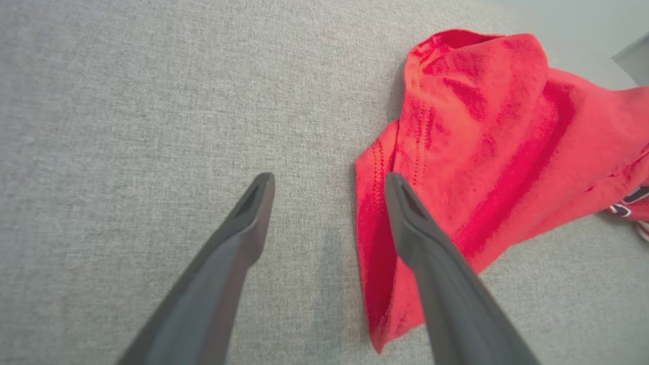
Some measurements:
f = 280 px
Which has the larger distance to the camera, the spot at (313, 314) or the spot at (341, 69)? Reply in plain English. The spot at (341, 69) is the more distant one.
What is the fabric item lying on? It is lying on a flat grey surface with a woven-looking texture.
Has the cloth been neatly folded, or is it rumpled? It is rumpled, with loose creases and folds.
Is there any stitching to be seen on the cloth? Yes, lines of stitching run along the edge of the cloth.
